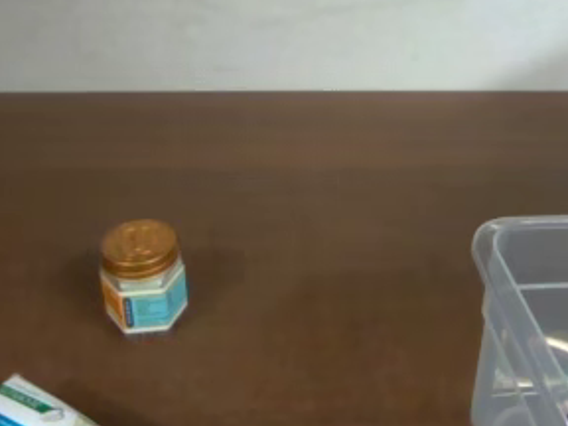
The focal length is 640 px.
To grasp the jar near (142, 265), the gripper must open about 42 mm.
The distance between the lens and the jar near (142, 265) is 324 mm.
